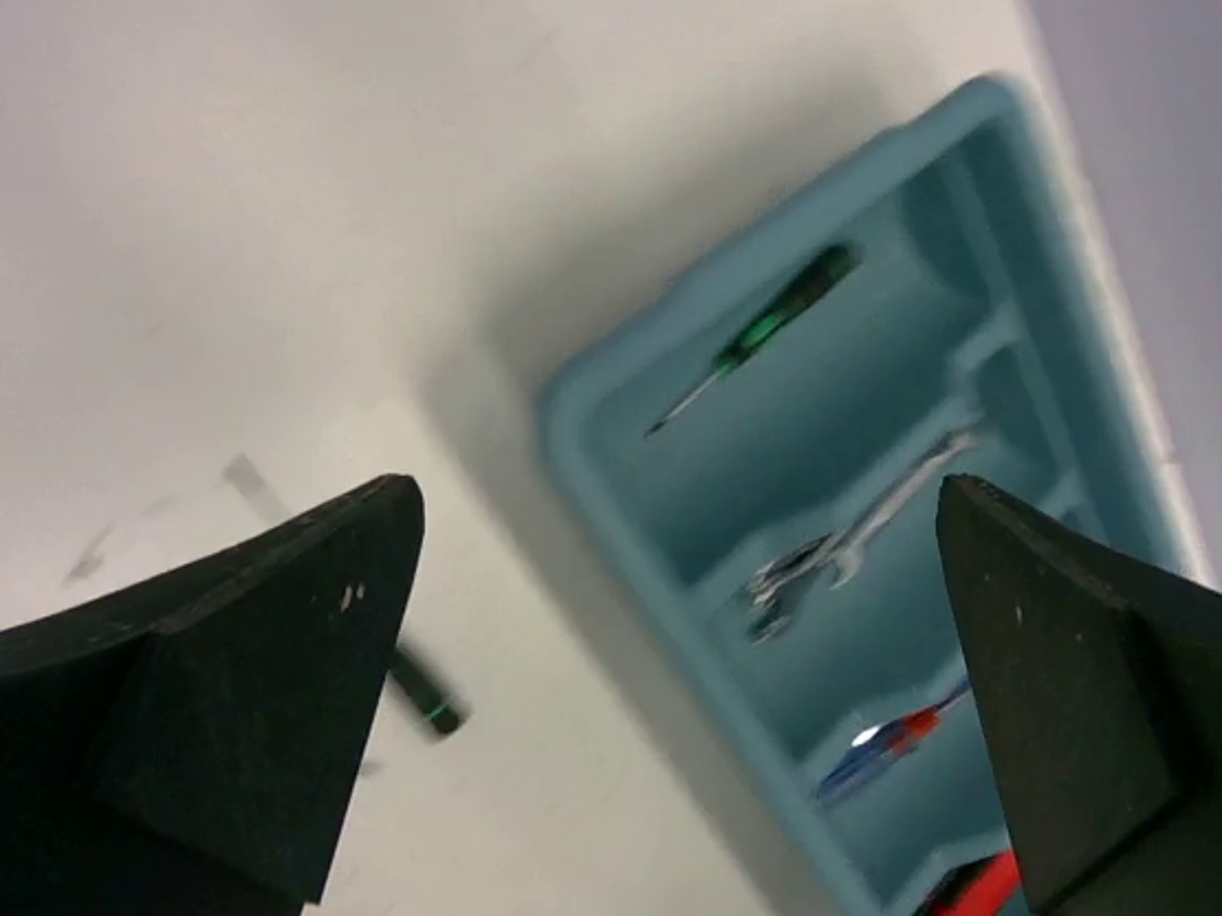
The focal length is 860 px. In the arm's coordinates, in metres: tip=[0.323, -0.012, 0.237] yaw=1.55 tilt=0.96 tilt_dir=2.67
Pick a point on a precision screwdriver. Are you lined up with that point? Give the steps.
Precision screwdriver: pixel (784, 311)
Going straight down, the gripper lands at: (392, 411)
Offset right in the picture ≈ 0.199 m
Offset up in the picture ≈ 0.044 m
Picture right, in the arm's axes = (cos(yaw), sin(yaw)) = (cos(1.55), sin(1.55)) = (0.021, 1.000)
Picture up, in the arm's axes = (-sin(yaw), cos(yaw)) = (-1.000, 0.021)
Move = offset right × picture right + offset up × picture up = 0.199 × (0.021, 1.000) + 0.044 × (-1.000, 0.021) = (-0.040, 0.200) m
Target = tip + move = (0.323, -0.012) + (-0.040, 0.200) = (0.283, 0.188) m
Distance to move = √((-0.040)² + 0.200²) = 0.204 m
Lined up (within 0.02 m)? 0.204 ≥ 0.02, so no
